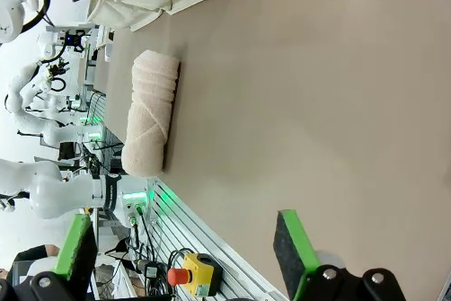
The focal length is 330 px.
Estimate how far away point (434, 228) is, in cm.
16.0
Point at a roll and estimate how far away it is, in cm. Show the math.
Position in the image: (151, 113)
Edges: (139, 175), (157, 53)
Size in pixels = √((157 - 139)² + (175 - 53)²) = 123 px
Actual size ≈ 20.9 cm
Depth = focal length · actual size / size in pixels = 330 · 20.9 / 123 = 56.1 cm
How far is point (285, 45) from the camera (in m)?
0.309
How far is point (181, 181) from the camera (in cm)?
51.5
